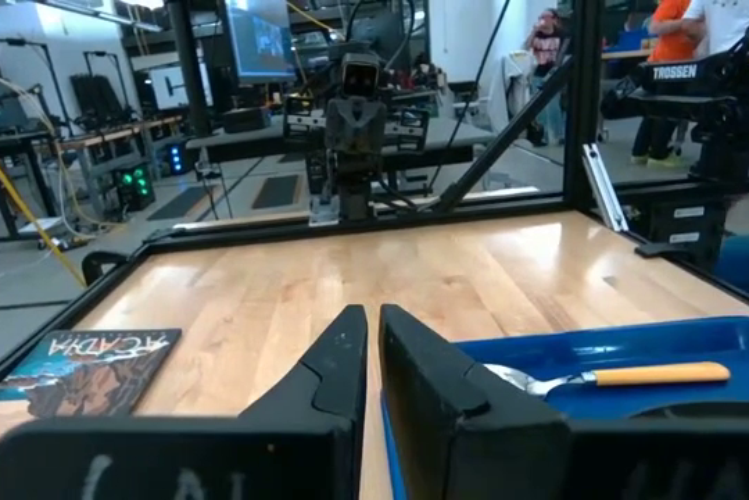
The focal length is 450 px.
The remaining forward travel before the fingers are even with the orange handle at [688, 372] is 192mm.
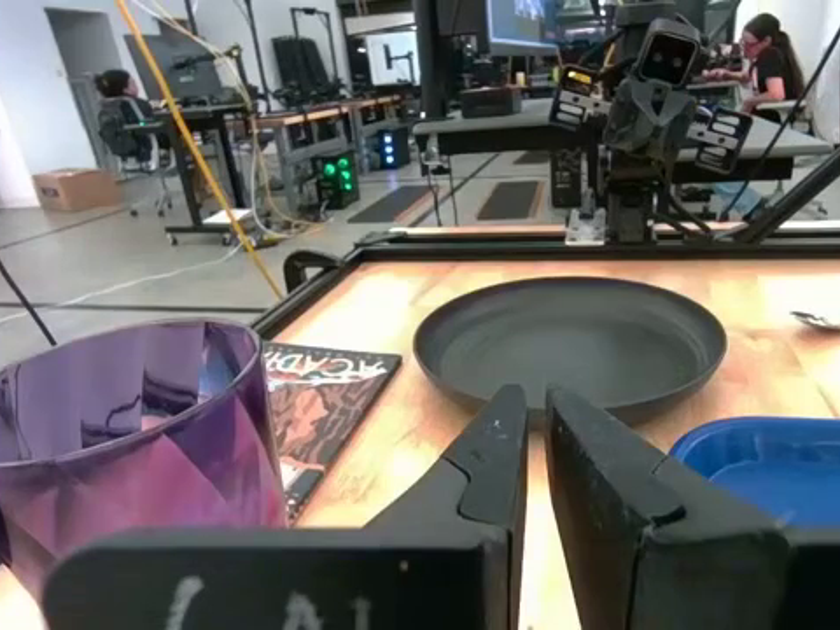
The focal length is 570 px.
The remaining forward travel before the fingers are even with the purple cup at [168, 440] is 40mm.
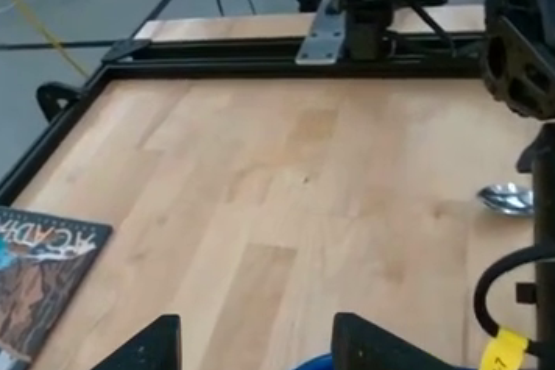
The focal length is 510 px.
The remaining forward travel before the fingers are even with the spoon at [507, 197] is 329mm.
